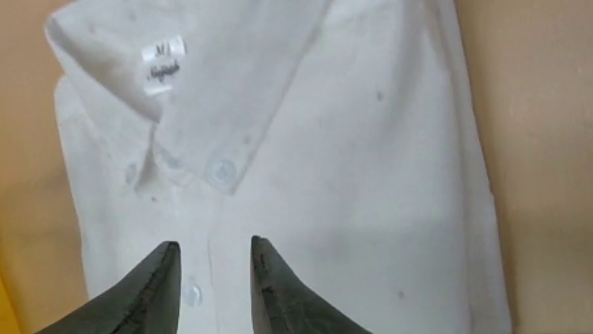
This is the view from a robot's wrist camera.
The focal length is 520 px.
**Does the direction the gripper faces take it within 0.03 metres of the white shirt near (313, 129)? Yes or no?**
No.

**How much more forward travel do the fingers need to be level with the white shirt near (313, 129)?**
6.9 centimetres.

